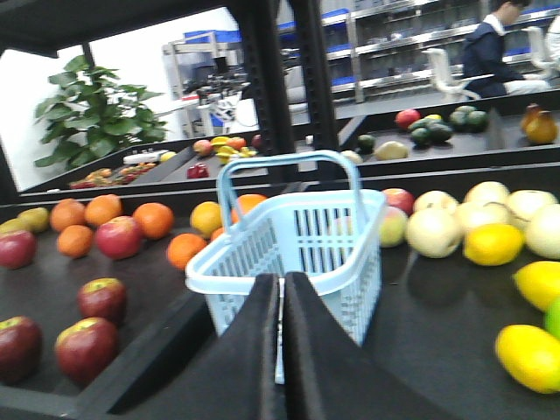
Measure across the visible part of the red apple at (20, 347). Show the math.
Real size ~ 8.5 cm
Opposite edges: (20, 379), (21, 316)
Apparent size = sqrt((21 - 20)**2 + (379 - 316)**2) = 63 px
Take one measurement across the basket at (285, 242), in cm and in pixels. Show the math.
Real size ~ 21.4 cm
Opposite edges: (217, 238), (379, 249)
Apparent size = sqrt((379 - 217)**2 + (249 - 238)**2) = 162 px
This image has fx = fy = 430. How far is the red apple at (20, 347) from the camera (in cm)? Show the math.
Distance from the camera = focal length * real size / apparent size = 430 * 8.5 / 63 = 58.0 cm
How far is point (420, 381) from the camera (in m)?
0.476
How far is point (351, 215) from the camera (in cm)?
65.7
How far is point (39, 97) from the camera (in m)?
3.073
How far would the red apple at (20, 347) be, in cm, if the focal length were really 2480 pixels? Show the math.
Distance from the camera = focal length * real size / apparent size = 2480 * 8.5 / 63 = 334.6 cm
